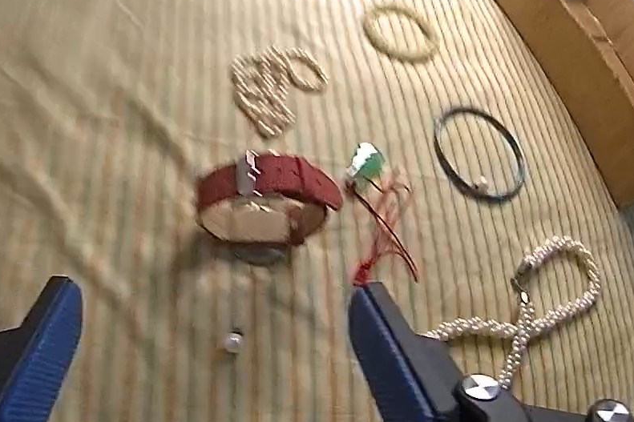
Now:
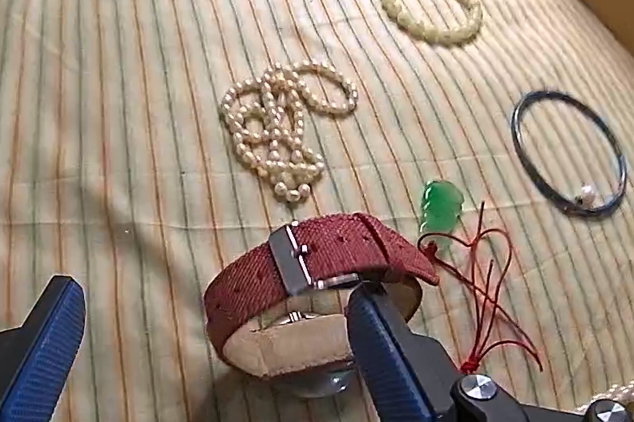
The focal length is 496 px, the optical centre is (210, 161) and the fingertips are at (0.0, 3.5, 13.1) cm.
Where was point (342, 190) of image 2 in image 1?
[302, 137]
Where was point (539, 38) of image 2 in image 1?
[480, 70]
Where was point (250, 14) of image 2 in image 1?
[264, 11]
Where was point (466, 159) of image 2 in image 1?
[394, 138]
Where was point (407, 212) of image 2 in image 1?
[343, 161]
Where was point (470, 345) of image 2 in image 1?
[369, 254]
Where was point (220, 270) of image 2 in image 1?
[213, 167]
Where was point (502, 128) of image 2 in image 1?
[427, 124]
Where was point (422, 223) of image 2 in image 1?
[353, 170]
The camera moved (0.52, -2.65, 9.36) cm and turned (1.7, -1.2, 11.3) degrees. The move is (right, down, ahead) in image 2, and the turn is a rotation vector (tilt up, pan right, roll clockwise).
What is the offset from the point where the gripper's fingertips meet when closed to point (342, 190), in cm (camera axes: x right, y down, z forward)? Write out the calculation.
Same point in image 1: (302, 137)
Lens distortion: small
With the camera's turn undone = (302, 137) rotated by (-1.7, 1.2, -11.3) degrees = (308, 133)
Shift in y = 133 - 190 = -57 px
Pixels from centre = 133 - 161 = -28 px
Depth = (focal length * move down - pixels from centre * move ahead) / shift = (496 * (-2.65) - (-28) * 9.36) / (-57) = (-1314.4 - (-262.08)) / (-57) = -1052.32 / (-57) = 18.5 cm
Right of the camera = (x - centre x) * depth / focal length = (342 - 210) * 18.5 / 496 = 4.9 cm
Down from the camera = (y - centre y) * depth / focal length = (190 - 161) * 18.5 / 496 = 1.1 cm
Offset = (right, down, depth) - fingertips = (4.9, 1.1, 18.5) - (0.0, 3.5, 13.1) = (4.9, -2.4, 5.4) cm
Between the fingers? no
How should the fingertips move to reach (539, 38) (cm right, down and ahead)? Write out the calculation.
Same point in image 1: (480, 70)
Lens distortion: too large to triangulate
Depth by eye ~ 23.2 cm
Right of the camera ~ 18.9 cm
Down from the camera ~ -7.1 cm
Offset = (right, down, depth) - fingertips = (18.9, -7.1, 23.2) - (0.0, 3.5, 13.1) = (18.9, -10.6, 10.1) cm
Between the fingers? no
